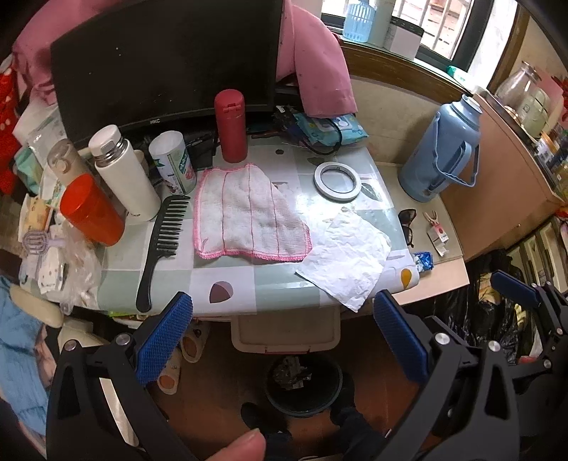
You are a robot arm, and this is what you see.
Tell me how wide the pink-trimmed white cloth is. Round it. about 19 cm
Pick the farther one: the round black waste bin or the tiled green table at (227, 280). the round black waste bin
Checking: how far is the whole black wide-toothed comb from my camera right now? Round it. about 34 cm
